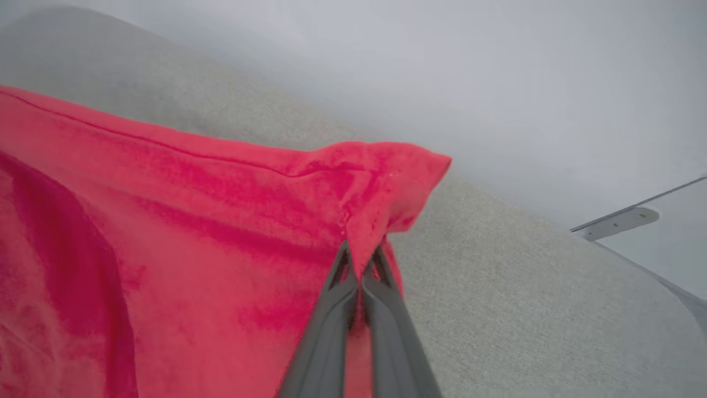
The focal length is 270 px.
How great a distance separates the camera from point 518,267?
0.29 metres

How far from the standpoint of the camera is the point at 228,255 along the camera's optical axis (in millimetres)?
236

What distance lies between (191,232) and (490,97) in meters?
0.38

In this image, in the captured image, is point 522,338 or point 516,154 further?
point 516,154

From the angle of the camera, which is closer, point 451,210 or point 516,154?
point 451,210

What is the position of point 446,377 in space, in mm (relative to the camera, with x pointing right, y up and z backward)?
(82, -159, -238)

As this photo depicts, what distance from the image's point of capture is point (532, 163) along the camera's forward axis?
418 millimetres

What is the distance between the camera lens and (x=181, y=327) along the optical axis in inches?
8.51

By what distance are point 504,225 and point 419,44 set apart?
9.56 inches

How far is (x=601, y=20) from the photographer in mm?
231

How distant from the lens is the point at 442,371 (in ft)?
0.79

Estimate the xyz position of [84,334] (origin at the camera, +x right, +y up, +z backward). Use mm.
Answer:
(-213, -107, -204)

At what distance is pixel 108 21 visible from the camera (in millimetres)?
414

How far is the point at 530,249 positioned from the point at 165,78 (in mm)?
503

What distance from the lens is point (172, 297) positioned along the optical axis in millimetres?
224

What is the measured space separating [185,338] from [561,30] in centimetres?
43.6

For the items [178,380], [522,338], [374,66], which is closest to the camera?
[178,380]

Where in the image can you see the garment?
(193, 221)
